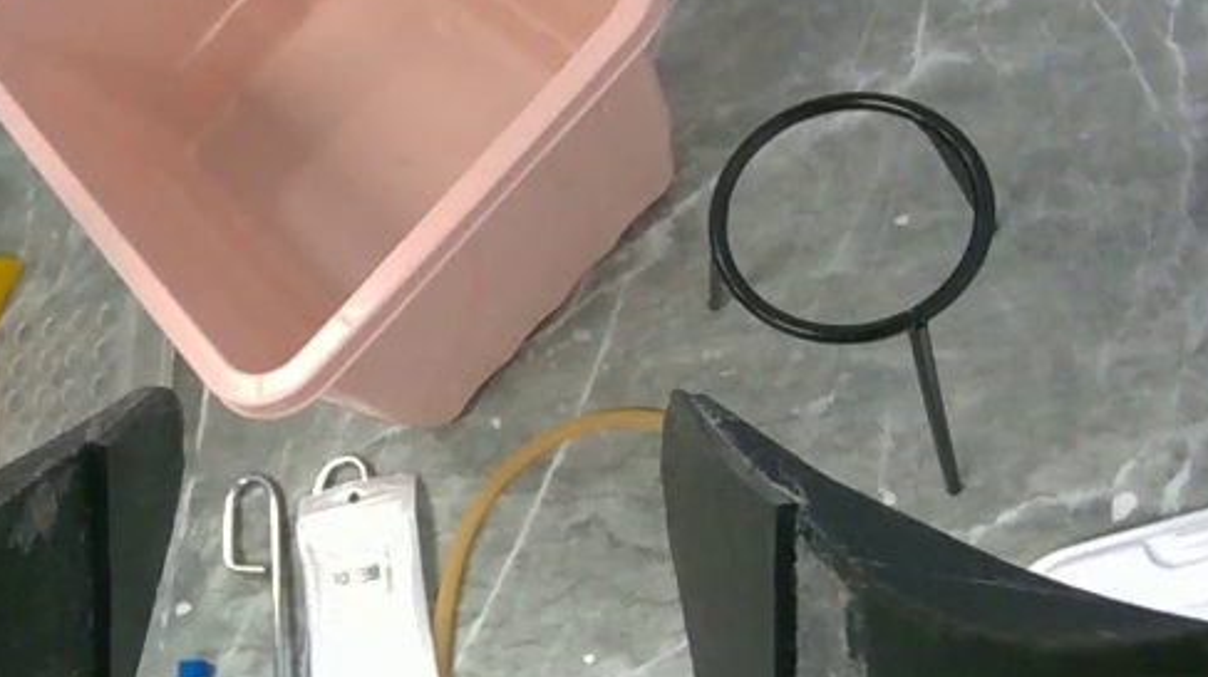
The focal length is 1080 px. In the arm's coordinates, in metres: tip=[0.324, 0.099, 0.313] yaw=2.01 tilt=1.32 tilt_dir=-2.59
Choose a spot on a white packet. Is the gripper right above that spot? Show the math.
White packet: pixel (358, 519)
Where the gripper would land: (762, 642)
Gap right in the image ~ -0.171 m
Gap up in the image ~ 0.058 m
Image right, in the arm's axes = (cos(yaw), sin(yaw)) = (cos(2.01), sin(2.01)) = (-0.425, 0.905)
Image up, in the arm's axes = (-sin(yaw), cos(yaw)) = (-0.905, -0.425)
Move = gap right * image right + gap up * image up = -0.171 * (-0.425, 0.905) + 0.058 * (-0.905, -0.425) = (0.020, -0.179) m
Goal = tip + move = (0.324, 0.099) + (0.020, -0.179) = (0.344, -0.080) m
Distance to move = sqrt(0.020**2 + (-0.179)**2) = 0.180 m
Lined up (within 0.02 m)? 0.180 >= 0.02, so no
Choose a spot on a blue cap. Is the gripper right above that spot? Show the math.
Blue cap: pixel (197, 673)
Where the gripper would land: (762, 642)
Gap right in the image ~ -0.253 m
Gap up in the image ~ -0.005 m
Image right, in the arm's axes = (cos(yaw), sin(yaw)) = (cos(2.01), sin(2.01)) = (-0.425, 0.905)
Image up, in the arm's axes = (-sin(yaw), cos(yaw)) = (-0.905, -0.425)
Move = gap right * image right + gap up * image up = -0.253 * (-0.425, 0.905) + (-0.005) * (-0.905, -0.425) = (0.112, -0.227) m
Goal = tip + move = (0.324, 0.099) + (0.112, -0.227) = (0.436, -0.128) m
Distance to move = sqrt(0.112**2 + (-0.227)**2) = 0.253 m
Lined up (within 0.02 m)? 0.253 >= 0.02, so no
